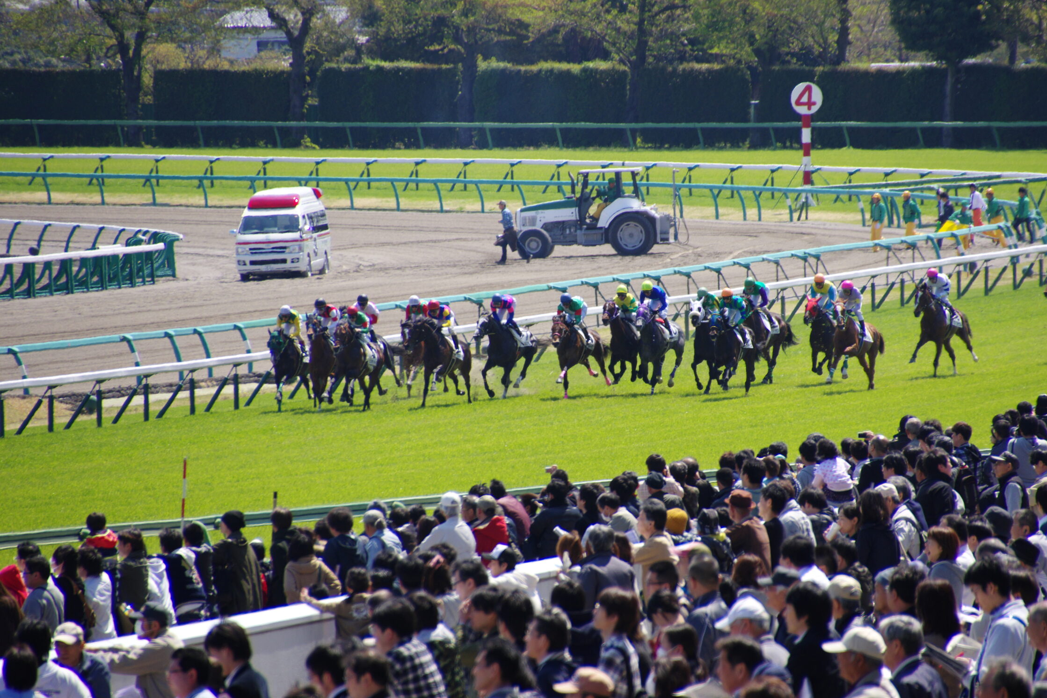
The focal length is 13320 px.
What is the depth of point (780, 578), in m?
83.935
